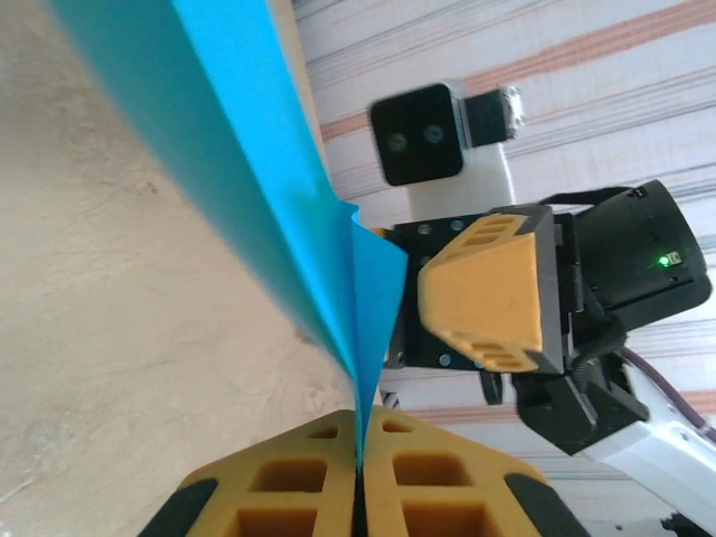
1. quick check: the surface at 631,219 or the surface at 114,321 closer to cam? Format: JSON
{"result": "surface at 631,219"}
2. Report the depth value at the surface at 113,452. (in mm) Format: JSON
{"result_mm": 286}
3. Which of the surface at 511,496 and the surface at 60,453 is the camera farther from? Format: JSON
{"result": "surface at 60,453"}
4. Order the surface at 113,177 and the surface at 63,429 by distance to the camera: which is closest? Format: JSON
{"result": "surface at 63,429"}
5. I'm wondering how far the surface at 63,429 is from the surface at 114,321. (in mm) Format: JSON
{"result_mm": 74}
